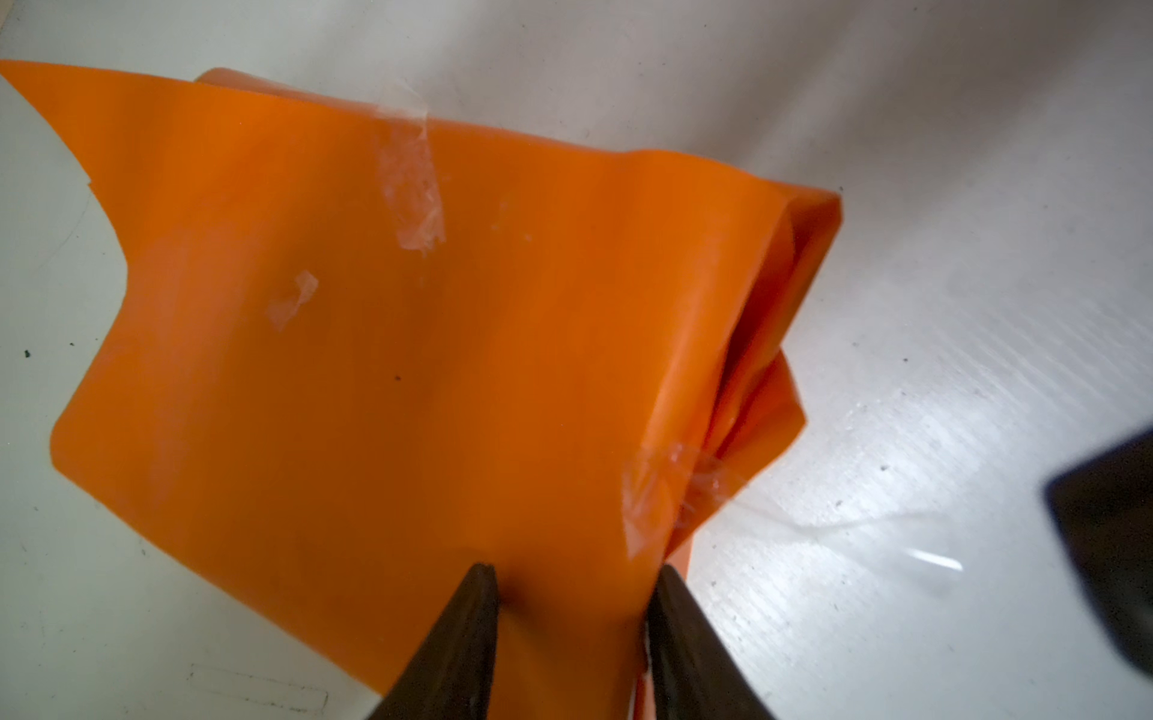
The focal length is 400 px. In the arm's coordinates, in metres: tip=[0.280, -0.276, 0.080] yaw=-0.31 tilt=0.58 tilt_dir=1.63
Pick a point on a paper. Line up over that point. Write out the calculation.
Paper: pixel (374, 342)
Spot straight below the gripper: (610, 504)
Gap right in the image ≈ -0.059 m
Gap up in the image ≈ 0.057 m
Image right, in the arm's axes = (cos(yaw), sin(yaw)) = (cos(-0.31), sin(-0.31)) = (0.952, -0.305)
Image up, in the arm's axes = (-sin(yaw), cos(yaw)) = (0.305, 0.952)
Move = gap right × image right + gap up × image up = -0.059 × (0.952, -0.305) + 0.057 × (0.305, 0.952) = (-0.039, 0.072) m
Goal = tip + move = (0.280, -0.276) + (-0.039, 0.072) = (0.241, -0.204) m
Length of the move = √((-0.039)² + 0.072²) = 0.082 m
Lined up before the move (within 0.02 m)? 0.082 ≥ 0.02, so no
